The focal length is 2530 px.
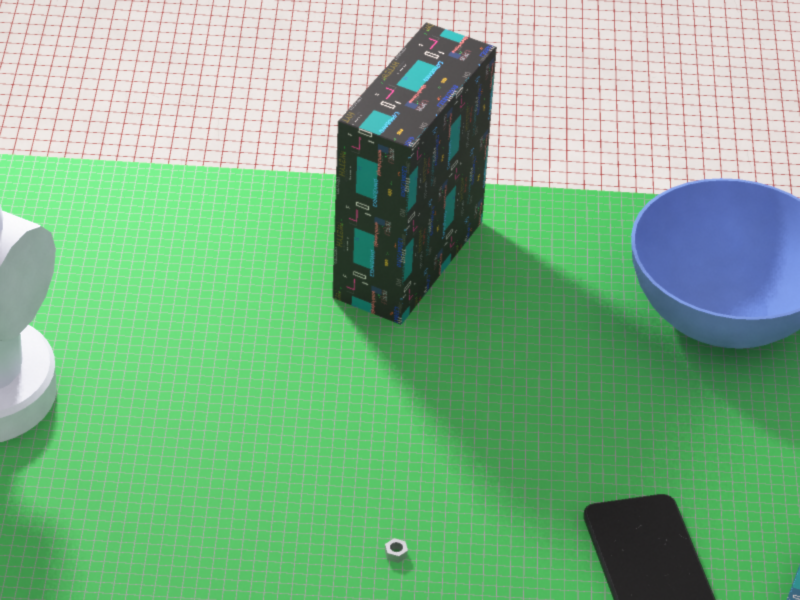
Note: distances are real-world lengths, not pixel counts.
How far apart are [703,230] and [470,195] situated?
0.680ft

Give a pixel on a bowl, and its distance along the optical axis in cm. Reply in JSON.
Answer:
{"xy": [722, 260], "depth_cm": 221.9}

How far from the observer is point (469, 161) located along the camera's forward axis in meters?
2.17

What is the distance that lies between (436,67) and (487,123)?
0.10m

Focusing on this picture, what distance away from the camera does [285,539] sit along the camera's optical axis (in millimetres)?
1976

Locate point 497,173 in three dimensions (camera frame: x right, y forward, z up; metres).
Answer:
(0.133, 3.440, 0.172)

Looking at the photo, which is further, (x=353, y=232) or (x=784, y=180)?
(x=784, y=180)

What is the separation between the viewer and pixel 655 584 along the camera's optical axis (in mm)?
1946

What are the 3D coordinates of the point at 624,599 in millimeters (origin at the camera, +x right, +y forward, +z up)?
(172, 1934, -229)

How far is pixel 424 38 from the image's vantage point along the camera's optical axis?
2.13 metres

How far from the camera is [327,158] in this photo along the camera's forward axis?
3449 millimetres

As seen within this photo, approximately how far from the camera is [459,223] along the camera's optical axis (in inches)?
86.73

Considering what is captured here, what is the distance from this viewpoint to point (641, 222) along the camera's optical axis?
2165mm

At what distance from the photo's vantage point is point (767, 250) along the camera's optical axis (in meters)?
2.21

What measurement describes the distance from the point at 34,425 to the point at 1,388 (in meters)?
0.04

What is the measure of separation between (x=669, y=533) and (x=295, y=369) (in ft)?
1.14

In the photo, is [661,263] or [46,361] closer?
[46,361]

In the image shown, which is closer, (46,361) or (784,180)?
(46,361)

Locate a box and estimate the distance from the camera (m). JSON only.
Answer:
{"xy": [412, 171], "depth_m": 2.047}
